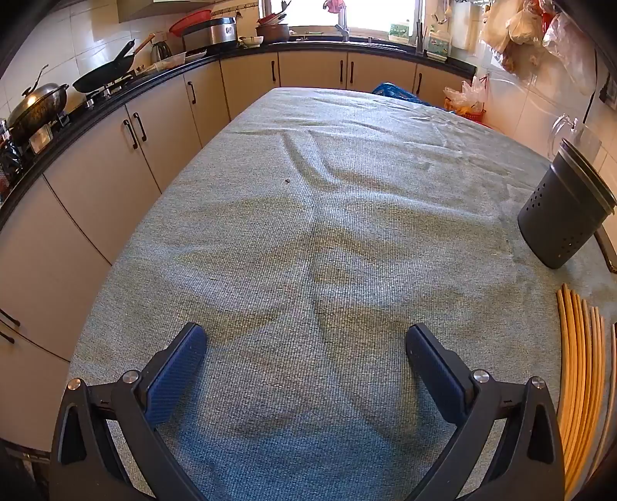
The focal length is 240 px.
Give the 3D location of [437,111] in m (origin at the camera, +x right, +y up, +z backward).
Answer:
(0.246, 0.273, -0.332)

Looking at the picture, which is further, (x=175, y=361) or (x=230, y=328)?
(x=230, y=328)

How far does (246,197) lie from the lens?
0.17 metres

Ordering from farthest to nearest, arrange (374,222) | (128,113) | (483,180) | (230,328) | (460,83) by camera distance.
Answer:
(460,83) > (128,113) > (483,180) > (374,222) > (230,328)

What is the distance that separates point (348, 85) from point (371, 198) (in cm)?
123.1

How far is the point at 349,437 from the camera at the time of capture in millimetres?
81

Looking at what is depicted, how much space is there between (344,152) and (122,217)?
0.84m

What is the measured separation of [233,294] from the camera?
0.407ft

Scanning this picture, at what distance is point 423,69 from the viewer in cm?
83.1

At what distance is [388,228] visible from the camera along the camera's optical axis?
6.02 inches

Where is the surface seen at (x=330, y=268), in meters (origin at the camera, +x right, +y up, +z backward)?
(0.013, -0.006, -0.134)

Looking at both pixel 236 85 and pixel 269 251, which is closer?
pixel 269 251

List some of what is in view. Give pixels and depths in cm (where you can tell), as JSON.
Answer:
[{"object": "grey-green tablecloth", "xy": [309, 216], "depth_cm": 15.9}, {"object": "dark perforated utensil holder", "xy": [563, 216]}]

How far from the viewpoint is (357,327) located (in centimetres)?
11.3

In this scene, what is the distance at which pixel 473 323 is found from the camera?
11.1 cm

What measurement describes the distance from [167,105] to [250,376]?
1097 mm

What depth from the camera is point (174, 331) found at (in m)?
0.11

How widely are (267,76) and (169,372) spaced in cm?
143.3
